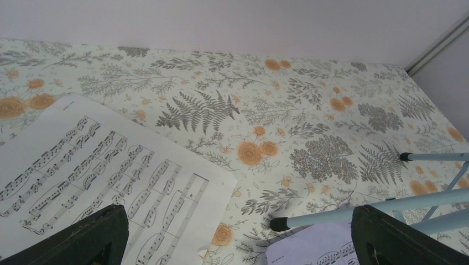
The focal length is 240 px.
In this picture, how far from the camera is the sheet at pixel (87, 161)? Tell me briefly. Close to 32.7cm.
Relative to my gripper, is the sheet at pixel (87, 161) on the left or the right? Tell me briefly. That's left.
